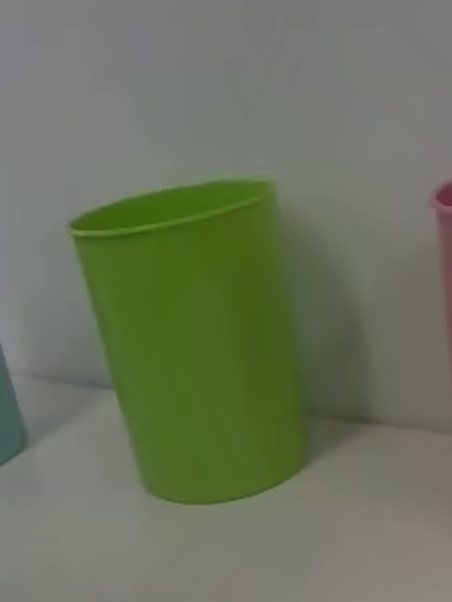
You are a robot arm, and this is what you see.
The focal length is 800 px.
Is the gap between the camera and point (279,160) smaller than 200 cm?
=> Yes
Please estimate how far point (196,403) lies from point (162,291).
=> 8.7 cm
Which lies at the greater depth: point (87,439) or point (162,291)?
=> Point (87,439)
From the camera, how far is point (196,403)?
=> 56.5 cm
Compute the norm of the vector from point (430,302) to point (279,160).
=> 15.6 cm
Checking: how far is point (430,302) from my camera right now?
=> 59.7 cm
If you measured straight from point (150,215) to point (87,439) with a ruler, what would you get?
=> 23.4 cm
